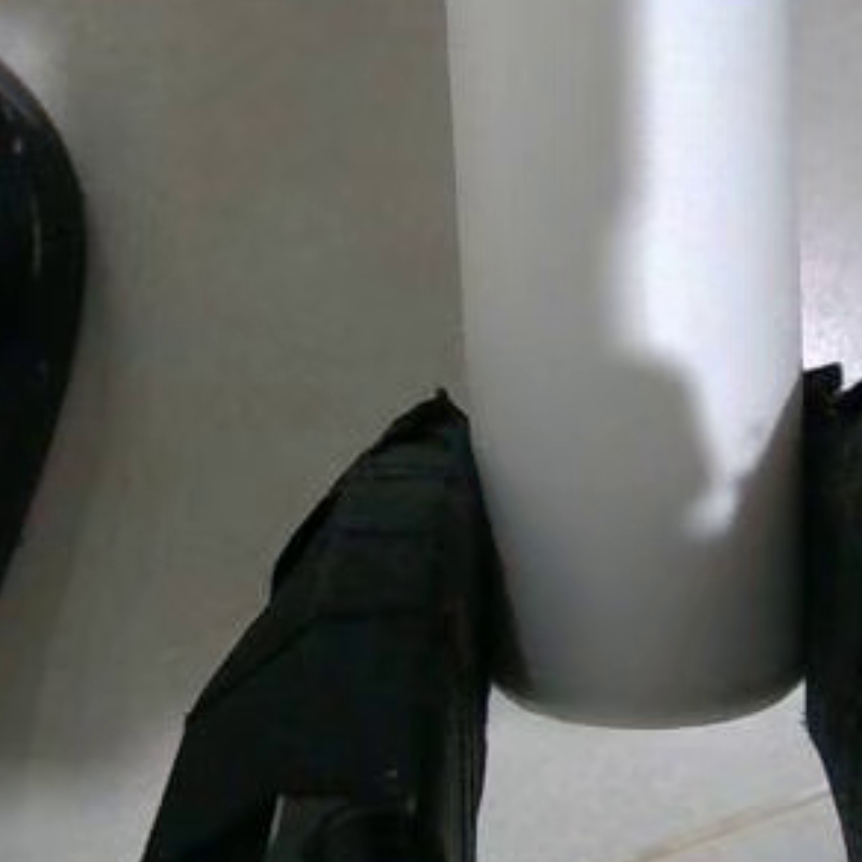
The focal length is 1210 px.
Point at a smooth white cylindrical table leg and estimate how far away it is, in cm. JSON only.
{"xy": [613, 160], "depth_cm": 8.2}
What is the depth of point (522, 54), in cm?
8.5
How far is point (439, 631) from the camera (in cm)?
7.0
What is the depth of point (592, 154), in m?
0.08
